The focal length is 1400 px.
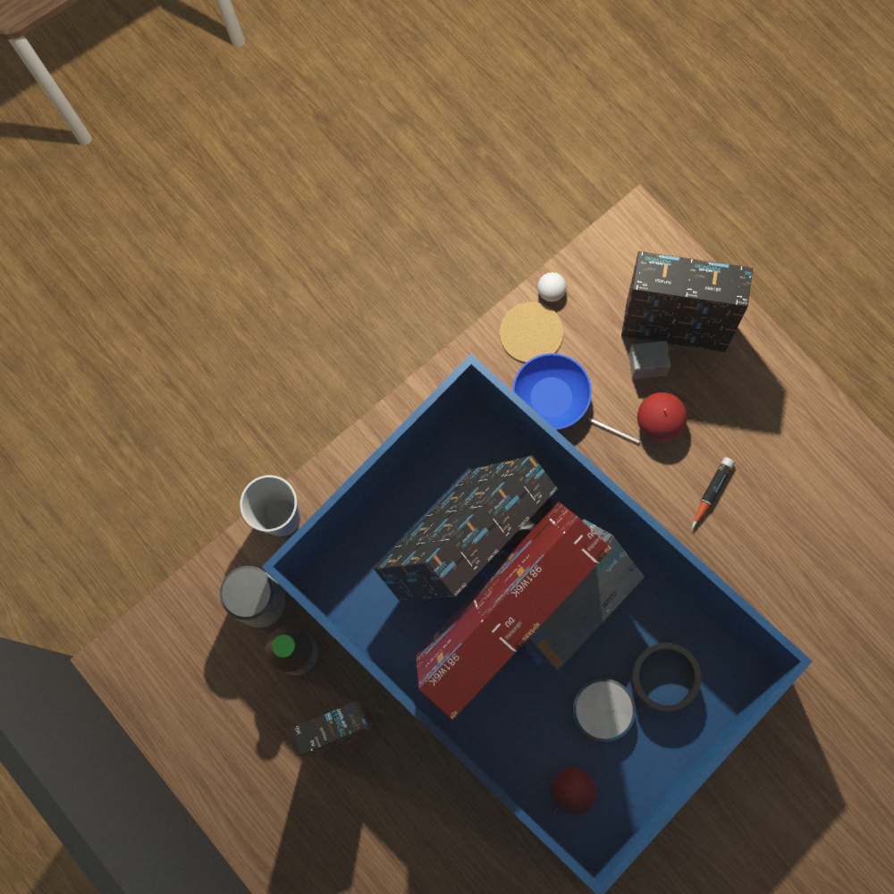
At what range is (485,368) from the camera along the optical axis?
1894 mm

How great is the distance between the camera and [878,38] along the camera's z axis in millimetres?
2877

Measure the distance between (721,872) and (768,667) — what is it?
0.284 meters

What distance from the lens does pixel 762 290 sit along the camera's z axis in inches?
108.96

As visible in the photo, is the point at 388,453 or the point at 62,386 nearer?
the point at 388,453

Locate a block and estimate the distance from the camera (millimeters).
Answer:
(649, 359), 2007 millimeters

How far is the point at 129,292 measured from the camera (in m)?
2.830

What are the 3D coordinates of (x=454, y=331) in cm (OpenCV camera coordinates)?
(1.5, -22.9, 277.9)

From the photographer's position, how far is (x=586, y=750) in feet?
6.354

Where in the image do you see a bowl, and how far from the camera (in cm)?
[554, 388], 205.4 cm

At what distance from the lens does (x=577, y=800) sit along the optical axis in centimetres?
186.5

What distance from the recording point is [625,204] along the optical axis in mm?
2118

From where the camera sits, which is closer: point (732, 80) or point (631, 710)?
point (631, 710)

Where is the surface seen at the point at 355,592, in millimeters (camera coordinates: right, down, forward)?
(-131, 207, 2002)

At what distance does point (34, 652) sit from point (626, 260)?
1011mm

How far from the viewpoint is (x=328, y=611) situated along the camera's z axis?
1.997 metres

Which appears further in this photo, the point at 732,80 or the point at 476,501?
the point at 732,80

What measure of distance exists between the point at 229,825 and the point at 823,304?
1.547 m

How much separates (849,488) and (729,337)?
0.277 metres
